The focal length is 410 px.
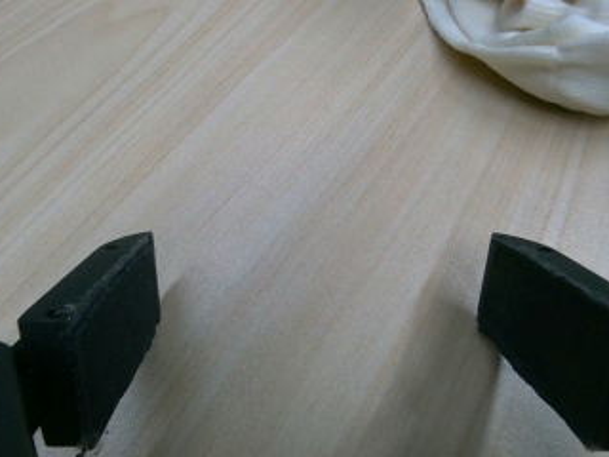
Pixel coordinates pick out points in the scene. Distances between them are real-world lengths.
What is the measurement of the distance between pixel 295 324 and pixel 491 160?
0.080 m

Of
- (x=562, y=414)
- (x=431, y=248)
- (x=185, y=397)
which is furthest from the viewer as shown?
(x=431, y=248)

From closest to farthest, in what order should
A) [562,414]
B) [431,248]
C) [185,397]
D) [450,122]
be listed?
[562,414] < [185,397] < [431,248] < [450,122]

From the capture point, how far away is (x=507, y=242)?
3.40 inches

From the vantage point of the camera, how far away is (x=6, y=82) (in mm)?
137

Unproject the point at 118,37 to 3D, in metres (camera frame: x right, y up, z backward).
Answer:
(-0.069, 0.071, -0.149)

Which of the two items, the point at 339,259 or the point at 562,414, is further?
the point at 339,259

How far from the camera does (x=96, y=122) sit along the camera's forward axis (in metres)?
0.131

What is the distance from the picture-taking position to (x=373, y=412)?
0.097 m

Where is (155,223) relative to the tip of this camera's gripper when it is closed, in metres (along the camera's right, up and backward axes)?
(-0.046, 0.009, -0.002)

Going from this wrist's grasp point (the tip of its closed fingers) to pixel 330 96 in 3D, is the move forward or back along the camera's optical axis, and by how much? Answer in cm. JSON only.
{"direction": "forward", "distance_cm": 2.6}

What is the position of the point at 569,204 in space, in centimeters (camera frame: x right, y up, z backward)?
(7.8, 0.7, -12.5)

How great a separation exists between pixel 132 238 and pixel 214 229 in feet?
0.115

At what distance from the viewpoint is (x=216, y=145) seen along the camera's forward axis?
0.129 metres

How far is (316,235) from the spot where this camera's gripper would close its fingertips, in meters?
0.006

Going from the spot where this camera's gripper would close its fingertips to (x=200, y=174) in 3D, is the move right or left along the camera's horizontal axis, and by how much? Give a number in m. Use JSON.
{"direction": "left", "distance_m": 0.035}

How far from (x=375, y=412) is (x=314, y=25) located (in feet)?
0.440

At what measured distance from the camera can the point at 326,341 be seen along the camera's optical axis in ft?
0.339

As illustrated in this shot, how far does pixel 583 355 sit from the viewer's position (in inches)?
2.70

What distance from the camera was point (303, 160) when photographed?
128 mm

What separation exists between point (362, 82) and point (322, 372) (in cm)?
9.7

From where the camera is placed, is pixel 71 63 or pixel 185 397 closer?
pixel 185 397

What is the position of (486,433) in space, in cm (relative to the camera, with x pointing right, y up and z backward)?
(4.1, -4.7, -9.6)

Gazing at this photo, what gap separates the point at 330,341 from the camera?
0.103m

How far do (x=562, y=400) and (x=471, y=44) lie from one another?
0.392ft

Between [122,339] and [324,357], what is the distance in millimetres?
50

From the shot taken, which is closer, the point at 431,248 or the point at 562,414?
the point at 562,414
